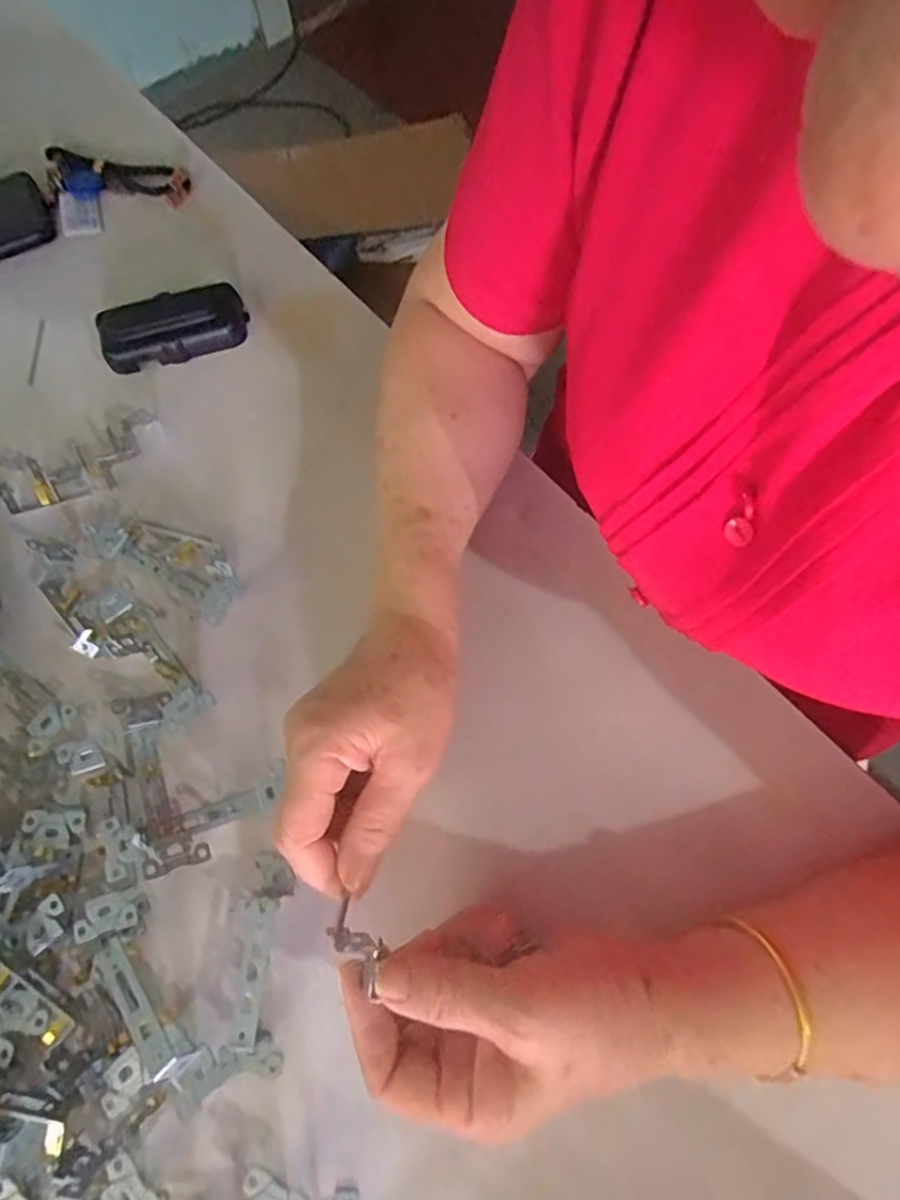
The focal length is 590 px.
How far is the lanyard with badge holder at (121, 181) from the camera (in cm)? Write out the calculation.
Edges: (46, 167), (191, 193)
Real size ≈ 12.7 cm
Apparent size = √((191 − 46)² + (193 − 167)²) = 147 px
Depth = focal length × real size / apparent size = 590 × 12.7 / 147 = 51.0 cm
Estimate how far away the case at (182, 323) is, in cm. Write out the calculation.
Edges: (99, 342), (247, 312)
Real size ≈ 11.7 cm
Apparent size = √((247 − 99)² + (342 − 312)²) = 151 px
Depth = focal length × real size / apparent size = 590 × 11.7 / 151 = 45.7 cm
